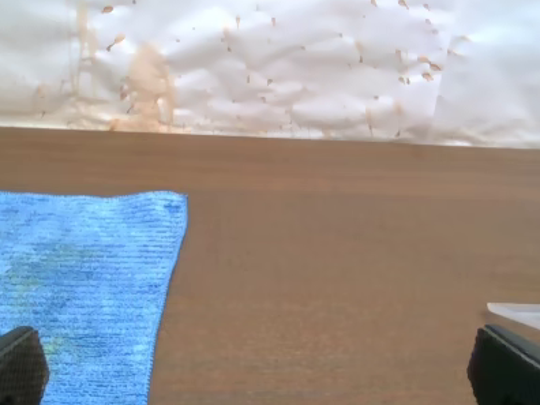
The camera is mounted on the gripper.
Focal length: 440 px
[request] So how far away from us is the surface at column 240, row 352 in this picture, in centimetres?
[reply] It's 30.3 centimetres away.
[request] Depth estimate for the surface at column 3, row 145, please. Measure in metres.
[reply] Close to 0.543 metres.
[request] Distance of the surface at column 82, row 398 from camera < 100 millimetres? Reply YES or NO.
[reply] NO
